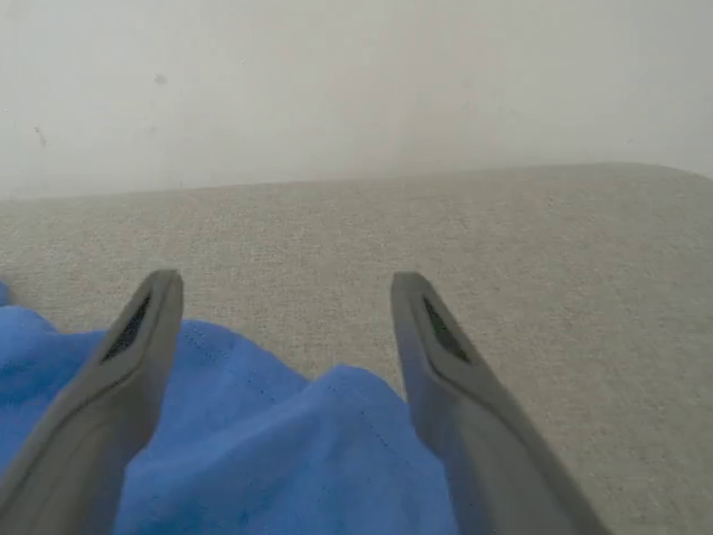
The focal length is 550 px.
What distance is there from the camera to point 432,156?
524 millimetres

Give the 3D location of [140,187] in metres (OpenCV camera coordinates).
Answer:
(-0.211, -0.077, 0.514)

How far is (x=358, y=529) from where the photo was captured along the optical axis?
0.193 m

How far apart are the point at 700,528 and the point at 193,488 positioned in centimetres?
17.9

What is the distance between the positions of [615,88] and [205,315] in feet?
1.359

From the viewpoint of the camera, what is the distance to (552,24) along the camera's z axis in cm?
45.2

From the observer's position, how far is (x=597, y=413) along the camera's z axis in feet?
0.814

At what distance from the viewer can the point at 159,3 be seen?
1.322 ft

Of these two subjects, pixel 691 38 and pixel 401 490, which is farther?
pixel 691 38

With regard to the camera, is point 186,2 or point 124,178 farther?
point 124,178

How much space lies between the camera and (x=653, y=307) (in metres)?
0.304

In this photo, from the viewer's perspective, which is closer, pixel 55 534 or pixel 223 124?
pixel 55 534

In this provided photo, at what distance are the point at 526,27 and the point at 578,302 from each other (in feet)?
0.858

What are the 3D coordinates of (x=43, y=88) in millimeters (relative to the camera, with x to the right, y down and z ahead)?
(-271, -154, 437)

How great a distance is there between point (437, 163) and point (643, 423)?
328mm

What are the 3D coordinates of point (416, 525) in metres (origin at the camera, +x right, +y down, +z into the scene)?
(0.019, 0.086, 0.197)

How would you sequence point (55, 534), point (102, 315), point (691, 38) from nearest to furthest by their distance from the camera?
point (55, 534) → point (102, 315) → point (691, 38)

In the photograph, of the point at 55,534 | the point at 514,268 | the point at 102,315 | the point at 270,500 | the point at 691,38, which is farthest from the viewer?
the point at 691,38

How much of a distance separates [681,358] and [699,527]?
84 mm

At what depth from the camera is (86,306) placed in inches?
11.04

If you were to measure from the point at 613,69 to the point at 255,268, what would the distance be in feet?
1.208

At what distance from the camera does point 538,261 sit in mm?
329

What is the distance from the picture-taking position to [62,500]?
0.062 metres
